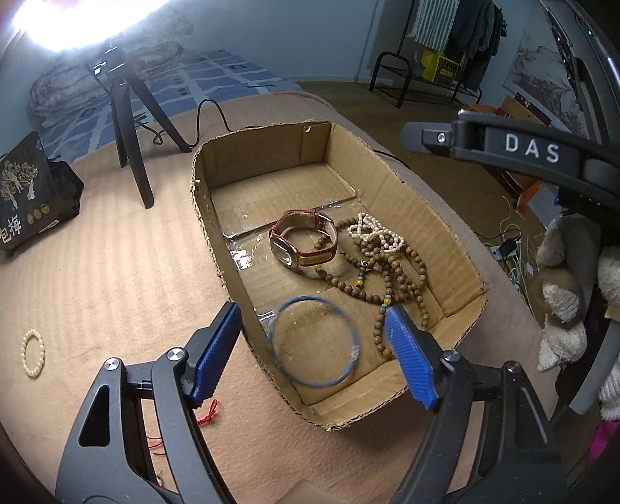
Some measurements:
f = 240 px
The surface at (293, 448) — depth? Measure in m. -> Approx. 0.126 m.
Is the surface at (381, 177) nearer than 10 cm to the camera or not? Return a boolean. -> False
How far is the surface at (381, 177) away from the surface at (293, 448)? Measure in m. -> Approx. 0.258 m.
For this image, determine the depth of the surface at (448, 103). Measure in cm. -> Approx. 192.7 cm.
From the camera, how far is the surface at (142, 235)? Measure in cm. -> Approx. 21.3 cm.
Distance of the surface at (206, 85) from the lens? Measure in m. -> Approx. 0.524 m.
